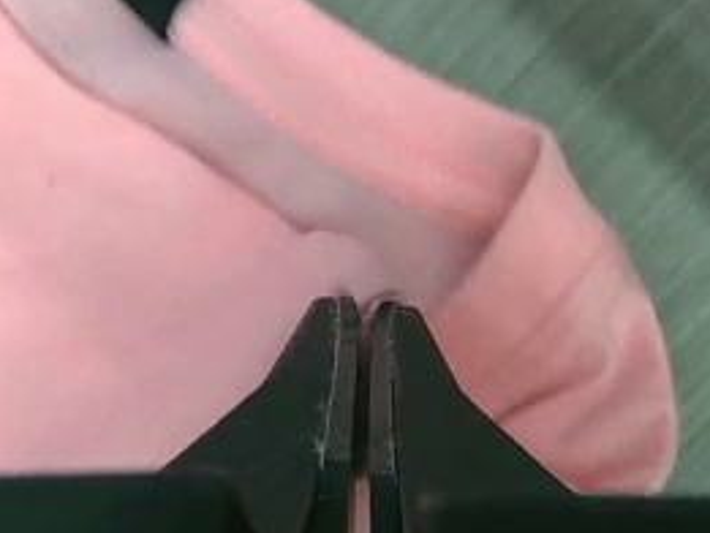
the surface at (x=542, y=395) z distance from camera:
7 inches
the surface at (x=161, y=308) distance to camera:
8 inches
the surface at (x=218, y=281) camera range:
8 inches
